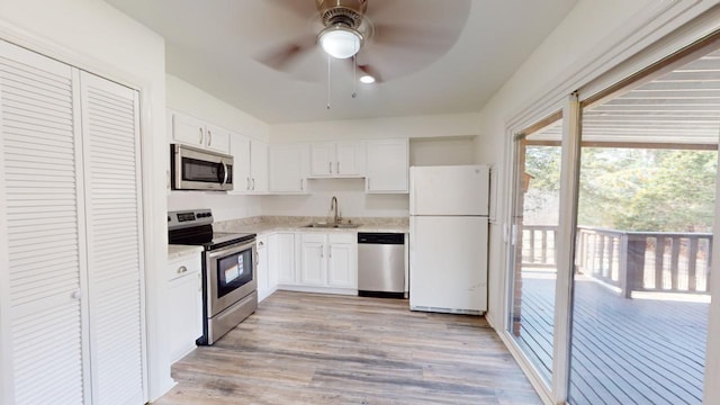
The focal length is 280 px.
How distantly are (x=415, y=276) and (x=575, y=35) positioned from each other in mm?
2482

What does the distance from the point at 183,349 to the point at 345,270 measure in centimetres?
188

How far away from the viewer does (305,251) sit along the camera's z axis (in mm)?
3707

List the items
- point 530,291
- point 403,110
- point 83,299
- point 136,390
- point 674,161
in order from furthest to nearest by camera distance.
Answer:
point 403,110 > point 530,291 > point 136,390 > point 83,299 > point 674,161

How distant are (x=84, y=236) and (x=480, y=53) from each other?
2684mm

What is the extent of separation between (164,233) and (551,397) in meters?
2.72

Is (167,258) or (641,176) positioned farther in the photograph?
(167,258)

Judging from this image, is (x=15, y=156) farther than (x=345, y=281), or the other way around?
(x=345, y=281)

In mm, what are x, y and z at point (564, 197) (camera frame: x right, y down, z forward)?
(1228, -30, 1659)

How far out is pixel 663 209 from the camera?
3.71ft

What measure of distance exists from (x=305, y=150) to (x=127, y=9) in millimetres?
2484

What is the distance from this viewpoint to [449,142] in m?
3.96

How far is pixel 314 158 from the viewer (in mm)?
3934

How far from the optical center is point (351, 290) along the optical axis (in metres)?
3.65

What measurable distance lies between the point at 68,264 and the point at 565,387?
9.27 ft

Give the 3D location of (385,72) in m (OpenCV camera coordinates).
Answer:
(0.18, -0.90, 1.91)

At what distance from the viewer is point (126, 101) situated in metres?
1.61

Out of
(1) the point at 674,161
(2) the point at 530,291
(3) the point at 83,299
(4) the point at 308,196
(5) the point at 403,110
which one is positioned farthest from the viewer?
(4) the point at 308,196

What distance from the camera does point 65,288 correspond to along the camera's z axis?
1341mm

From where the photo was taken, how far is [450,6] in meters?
1.32

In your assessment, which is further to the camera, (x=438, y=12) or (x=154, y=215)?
(x=154, y=215)

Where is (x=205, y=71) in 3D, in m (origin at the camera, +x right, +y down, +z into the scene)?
(-1.30, -1.10, 2.32)

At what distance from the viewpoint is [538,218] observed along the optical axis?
2.15m
